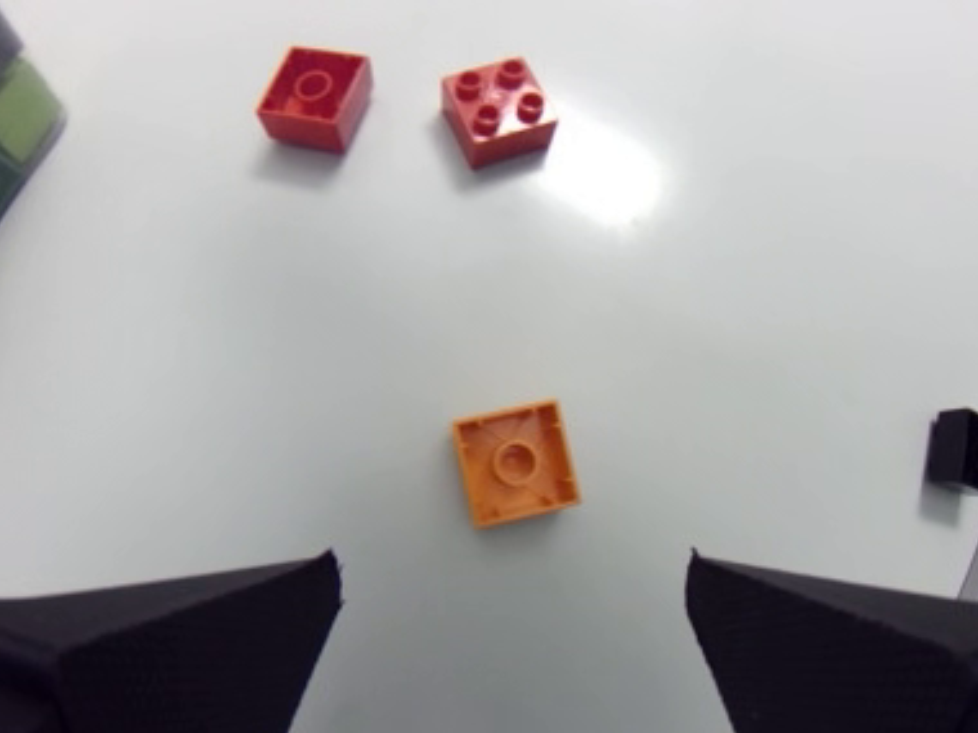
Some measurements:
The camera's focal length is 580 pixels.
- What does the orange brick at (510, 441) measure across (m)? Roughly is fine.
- 0.03m.
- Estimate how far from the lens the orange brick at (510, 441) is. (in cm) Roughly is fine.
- 17cm.
